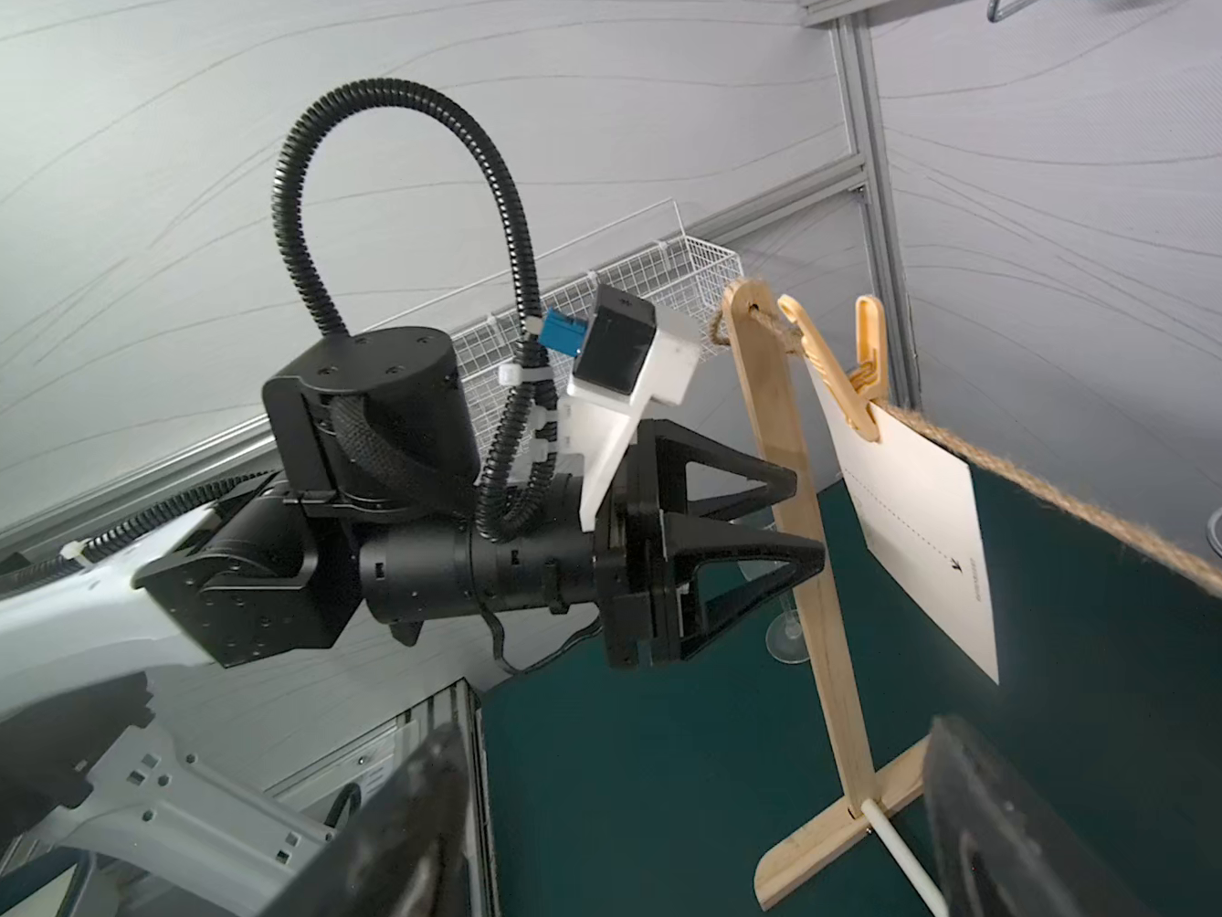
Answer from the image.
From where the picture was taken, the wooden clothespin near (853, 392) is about 0.281 m away.
